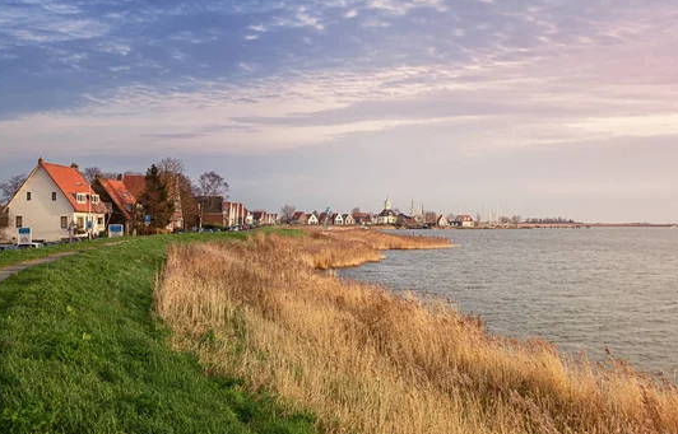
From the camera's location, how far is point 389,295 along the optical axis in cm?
1949

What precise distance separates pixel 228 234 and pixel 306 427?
163ft

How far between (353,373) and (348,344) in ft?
10.7

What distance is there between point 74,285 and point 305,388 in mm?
8280

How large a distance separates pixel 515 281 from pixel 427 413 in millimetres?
27544

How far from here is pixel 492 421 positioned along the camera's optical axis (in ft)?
31.6

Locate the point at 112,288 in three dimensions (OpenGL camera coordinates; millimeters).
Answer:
(-6264, -1978, -16748)

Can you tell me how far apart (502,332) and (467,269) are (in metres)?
24.0

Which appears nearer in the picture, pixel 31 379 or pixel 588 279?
pixel 31 379

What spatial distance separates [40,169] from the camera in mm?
58851

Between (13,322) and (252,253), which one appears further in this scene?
(252,253)

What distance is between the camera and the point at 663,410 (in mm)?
9975

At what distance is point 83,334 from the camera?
32.8 feet

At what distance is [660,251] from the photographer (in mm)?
75535

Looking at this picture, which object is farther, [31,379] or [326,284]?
[326,284]

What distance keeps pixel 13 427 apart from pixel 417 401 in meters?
5.46

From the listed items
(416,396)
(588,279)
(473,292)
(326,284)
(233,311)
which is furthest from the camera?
(588,279)

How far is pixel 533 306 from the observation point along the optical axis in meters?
26.0

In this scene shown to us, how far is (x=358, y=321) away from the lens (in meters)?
16.3

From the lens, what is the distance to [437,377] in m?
11.9

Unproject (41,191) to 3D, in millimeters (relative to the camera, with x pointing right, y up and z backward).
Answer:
(-28914, 2470, -58689)

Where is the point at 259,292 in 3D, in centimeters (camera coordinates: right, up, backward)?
(-245, -231, -1867)

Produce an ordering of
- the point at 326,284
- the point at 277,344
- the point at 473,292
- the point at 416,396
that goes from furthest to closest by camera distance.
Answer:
the point at 473,292, the point at 326,284, the point at 277,344, the point at 416,396
